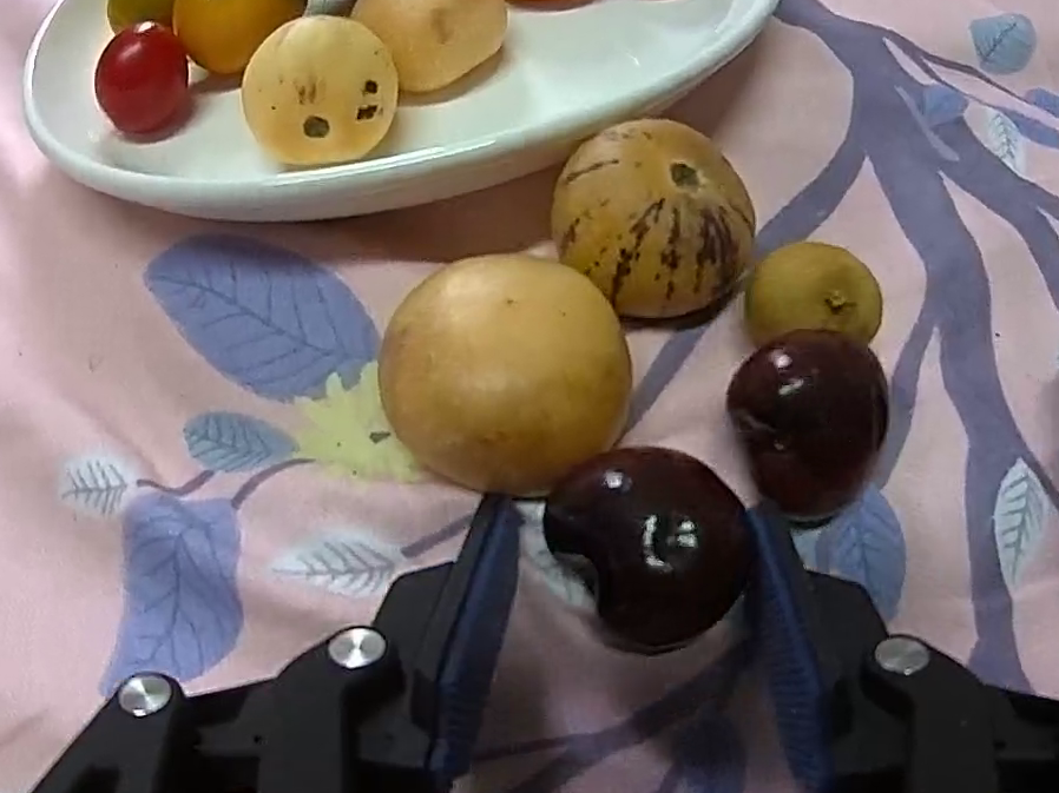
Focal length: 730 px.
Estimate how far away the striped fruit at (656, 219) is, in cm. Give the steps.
Real span ≈ 4.3 cm
Endpoints: (577, 146), (734, 291)
Apparent span = √((734 − 577)² + (291 − 146)²) = 214 px
Distance from the camera = focal length × real span ÷ apparent span = 730 × 4.3 ÷ 214 = 14.7 cm
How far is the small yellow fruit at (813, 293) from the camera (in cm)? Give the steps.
Real span ≈ 2.8 cm
Endpoints: (744, 293), (882, 293)
Apparent span = 882 − 744 = 138 px
Distance from the camera = focal length × real span ÷ apparent span = 730 × 2.8 ÷ 138 = 14.8 cm
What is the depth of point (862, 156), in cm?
19.2
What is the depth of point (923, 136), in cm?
19.9
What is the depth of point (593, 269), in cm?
13.6
